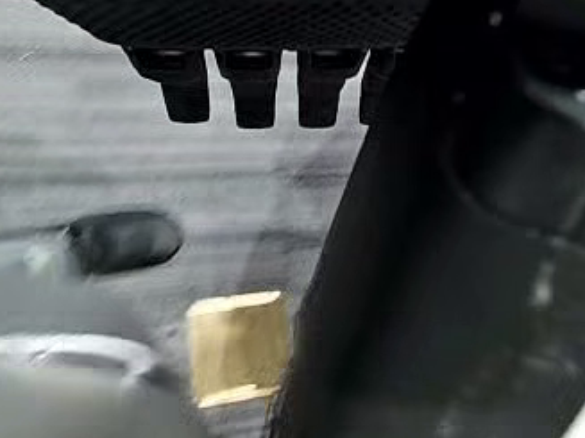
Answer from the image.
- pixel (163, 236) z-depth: 615 mm
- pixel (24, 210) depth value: 584 mm
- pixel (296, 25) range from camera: 75 mm
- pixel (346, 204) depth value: 65 mm
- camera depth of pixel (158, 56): 121 mm
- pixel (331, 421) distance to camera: 71 mm
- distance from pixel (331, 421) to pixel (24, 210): 592 mm
